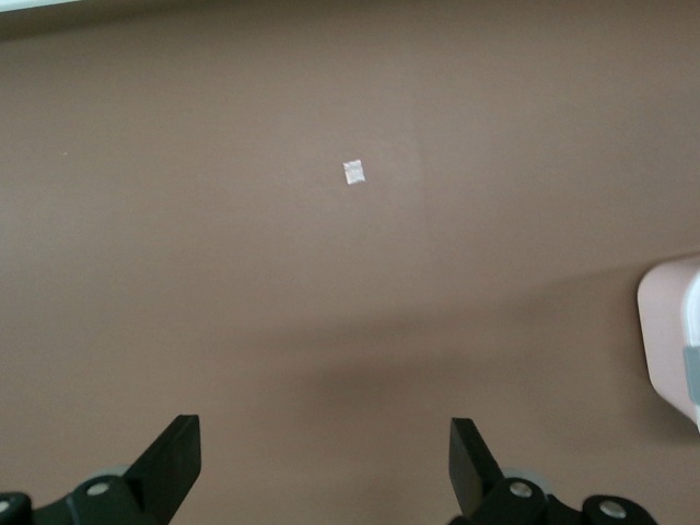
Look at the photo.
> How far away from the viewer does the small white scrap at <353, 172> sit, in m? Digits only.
0.546
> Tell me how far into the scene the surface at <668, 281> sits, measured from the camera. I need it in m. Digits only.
0.472
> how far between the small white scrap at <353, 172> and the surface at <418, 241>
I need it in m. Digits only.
0.122
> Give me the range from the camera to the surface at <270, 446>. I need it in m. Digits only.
0.594
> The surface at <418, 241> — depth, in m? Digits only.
0.550
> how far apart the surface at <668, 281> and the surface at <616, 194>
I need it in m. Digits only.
0.124
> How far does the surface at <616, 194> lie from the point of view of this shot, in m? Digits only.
0.528
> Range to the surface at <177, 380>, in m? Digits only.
0.592
